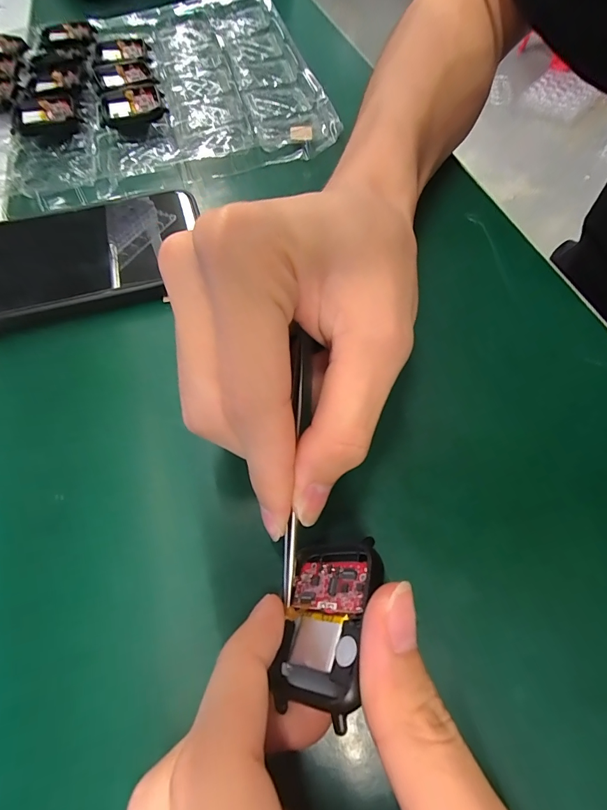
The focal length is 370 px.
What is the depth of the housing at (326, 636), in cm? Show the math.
Endpoints: (370, 537), (334, 730)
Actual size ~ 6.0 cm
Apparent size = sqrt((370 - 334)**2 + (730 - 537)**2) = 196 px
Distance from the camera = focal length * actual size / apparent size = 370 * 6.0 / 196 = 11.3 cm
